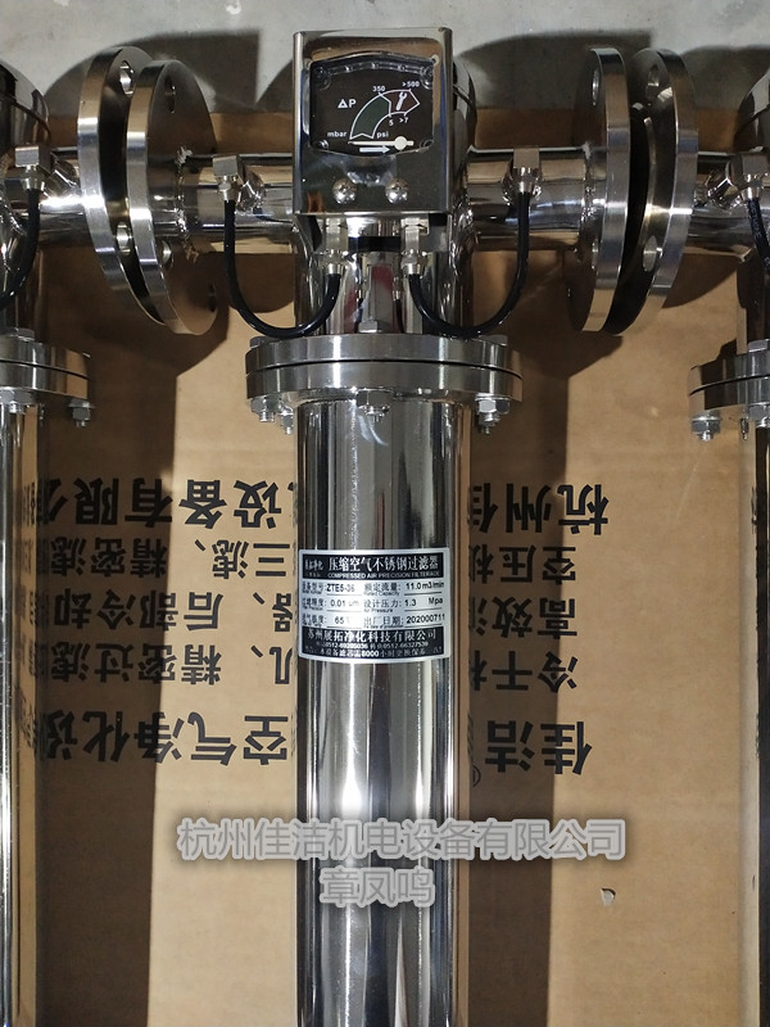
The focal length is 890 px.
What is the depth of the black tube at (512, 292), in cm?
48.1
